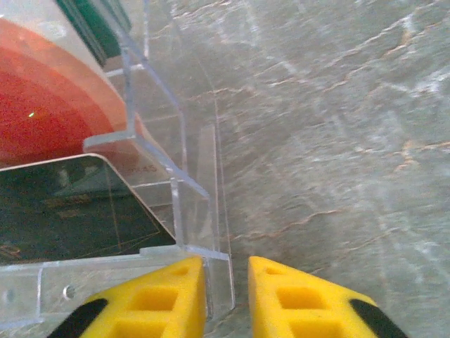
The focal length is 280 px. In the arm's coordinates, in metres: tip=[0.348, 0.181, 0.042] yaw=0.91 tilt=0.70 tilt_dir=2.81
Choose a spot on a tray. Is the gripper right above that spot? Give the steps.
Tray: pixel (178, 201)
Spot straight below the gripper: (244, 260)
Gap right in the image ≈ -0.012 m
Gap up in the image ≈ 0.022 m
Image right, in the arm's axes = (cos(yaw), sin(yaw)) = (cos(0.91), sin(0.91)) = (0.614, 0.790)
Image up, in the arm's axes = (-sin(yaw), cos(yaw)) = (-0.790, 0.614)
Move = gap right * image right + gap up * image up = -0.012 * (0.614, 0.790) + 0.022 * (-0.790, 0.614) = (-0.025, 0.004) m
New position = tip + move = (0.348, 0.181) + (-0.025, 0.004) = (0.323, 0.185) m
Distance to move = sqrt((-0.025)^2 + 0.004^2) = 0.025 m
Lined up (within 0.02 m)? 0.025 >= 0.02, so no
